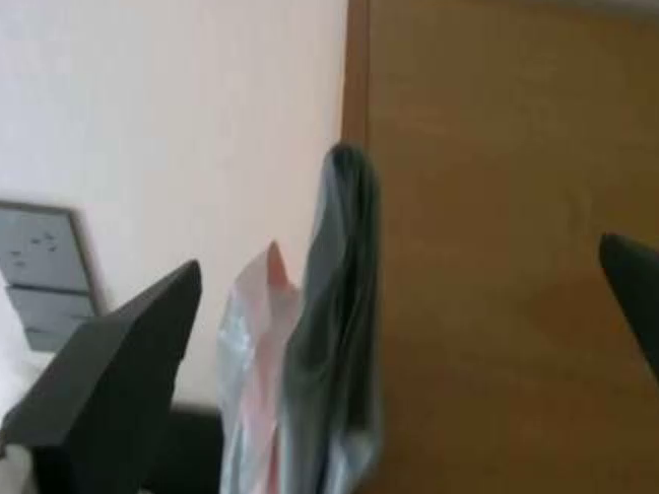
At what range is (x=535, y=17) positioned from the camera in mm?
306

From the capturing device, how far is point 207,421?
66.0 centimetres

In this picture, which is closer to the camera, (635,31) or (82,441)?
(82,441)

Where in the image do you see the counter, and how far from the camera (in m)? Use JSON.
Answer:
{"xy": [587, 181], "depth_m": 0.225}

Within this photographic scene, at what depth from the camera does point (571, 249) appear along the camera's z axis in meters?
0.20

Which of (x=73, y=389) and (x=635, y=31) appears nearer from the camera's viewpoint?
(x=73, y=389)

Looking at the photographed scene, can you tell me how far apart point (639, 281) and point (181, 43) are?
0.34 m

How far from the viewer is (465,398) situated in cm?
16.0

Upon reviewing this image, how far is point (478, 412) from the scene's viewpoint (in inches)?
6.22

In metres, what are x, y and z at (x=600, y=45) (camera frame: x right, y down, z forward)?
(0.173, -0.097, 0.298)

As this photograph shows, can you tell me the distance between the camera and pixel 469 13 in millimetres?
299

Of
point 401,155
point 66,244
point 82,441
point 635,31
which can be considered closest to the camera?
point 82,441

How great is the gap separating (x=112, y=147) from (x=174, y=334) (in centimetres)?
35.4

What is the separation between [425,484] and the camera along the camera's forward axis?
14.4cm

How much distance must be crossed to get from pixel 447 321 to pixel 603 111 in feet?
0.51

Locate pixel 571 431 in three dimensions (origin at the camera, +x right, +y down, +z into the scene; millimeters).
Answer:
(79, 45, 158)

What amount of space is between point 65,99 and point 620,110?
0.40 m

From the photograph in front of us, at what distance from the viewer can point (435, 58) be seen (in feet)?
0.87
